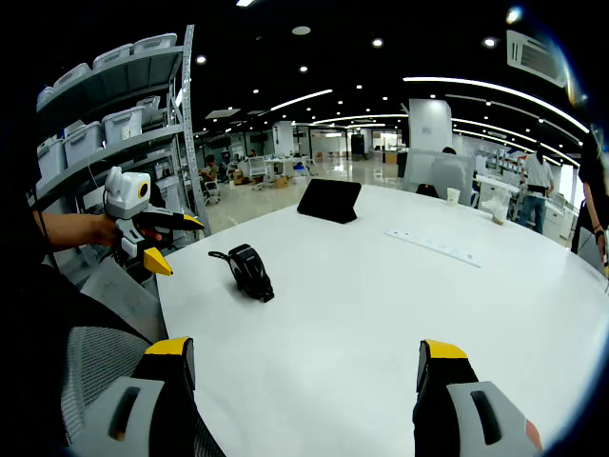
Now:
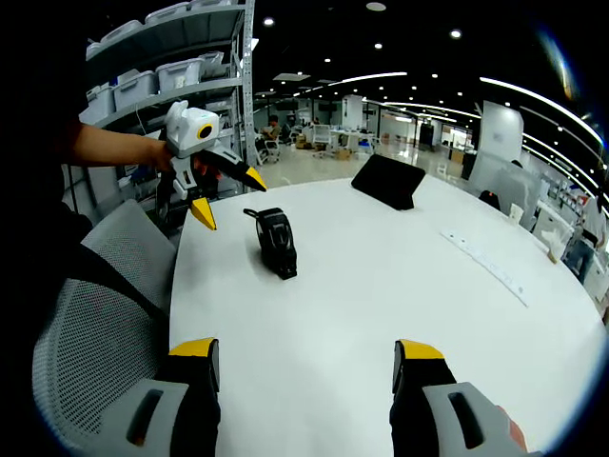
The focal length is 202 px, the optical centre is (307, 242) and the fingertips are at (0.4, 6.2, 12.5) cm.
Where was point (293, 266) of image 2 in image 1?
[270, 289]
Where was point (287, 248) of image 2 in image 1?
[261, 276]
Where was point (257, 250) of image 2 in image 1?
[233, 284]
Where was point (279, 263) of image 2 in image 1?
[257, 289]
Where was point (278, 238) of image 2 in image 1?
[253, 268]
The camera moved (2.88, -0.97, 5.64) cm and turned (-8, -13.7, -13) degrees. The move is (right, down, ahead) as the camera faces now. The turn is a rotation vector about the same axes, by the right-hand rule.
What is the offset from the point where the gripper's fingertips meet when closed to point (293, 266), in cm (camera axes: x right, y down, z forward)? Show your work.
In image 1: (270, 289)
Lens distortion: too large to triangulate
Depth by eye ≈ 31.4 cm
Right of the camera = (x − centre x) × depth / focal length = (293 − 307) × 31.4 / 202 = -2.2 cm
Down from the camera = (y − centre y) × depth / focal length = (266 − 242) × 31.4 / 202 = 3.7 cm
Offset = (right, down, depth) − fingertips = (-2.2, 3.7, 31.4) − (0.4, 6.2, 12.5) = (-2.6, -2.5, 18.9) cm
Between the fingers? no
